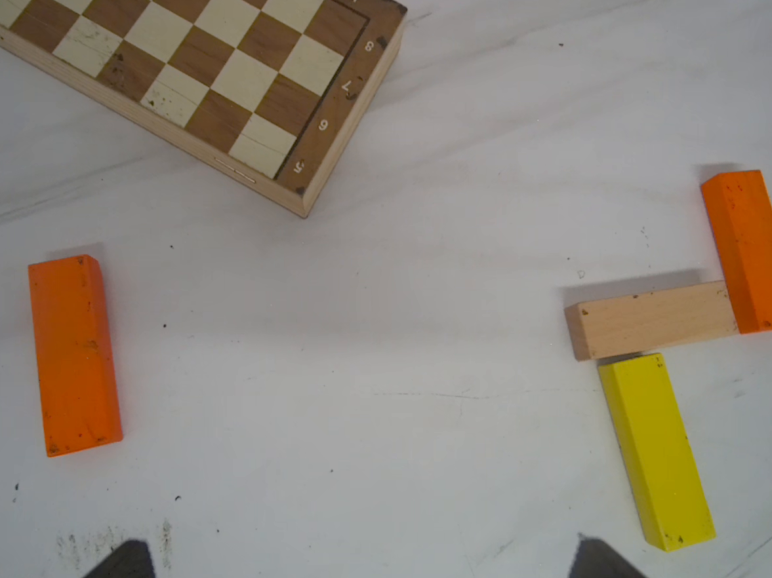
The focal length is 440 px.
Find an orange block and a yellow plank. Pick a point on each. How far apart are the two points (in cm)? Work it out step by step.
Orange block: at (66, 282), depth: about 21.8 cm
Yellow plank: at (674, 514), depth: about 22.0 cm
Offset across the image: about 32.0 cm
Depth offset = 22.0 - 21.8 = 0.2 cm
Straight-line distance = sqrt(offset across the image^2 + depth offset^2) = sqrt(32.0^2 + 0.2^2) = 32.0 cm
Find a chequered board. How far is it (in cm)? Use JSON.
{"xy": [171, 14], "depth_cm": 23.1}
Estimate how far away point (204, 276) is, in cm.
23.8
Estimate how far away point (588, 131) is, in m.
0.273
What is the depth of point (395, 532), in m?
0.223
